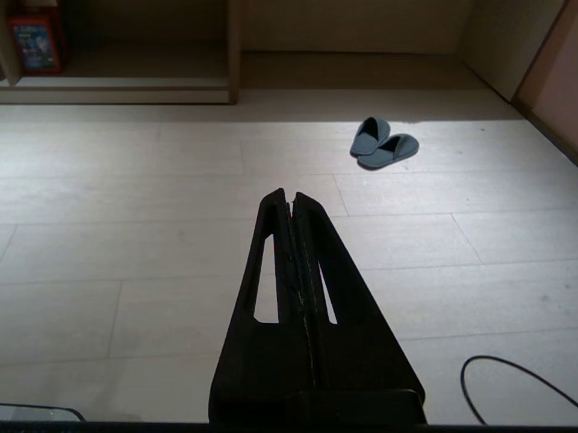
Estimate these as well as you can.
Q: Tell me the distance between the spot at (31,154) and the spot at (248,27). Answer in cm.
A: About 111.4 cm apart.
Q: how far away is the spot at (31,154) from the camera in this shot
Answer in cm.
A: Around 115.6 cm.
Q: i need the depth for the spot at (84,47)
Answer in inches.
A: Maybe 61.7 in.
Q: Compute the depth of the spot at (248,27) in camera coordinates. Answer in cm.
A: That's 178.8 cm.
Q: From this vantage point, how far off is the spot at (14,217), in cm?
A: Its depth is about 96.7 cm.
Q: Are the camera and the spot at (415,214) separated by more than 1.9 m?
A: No
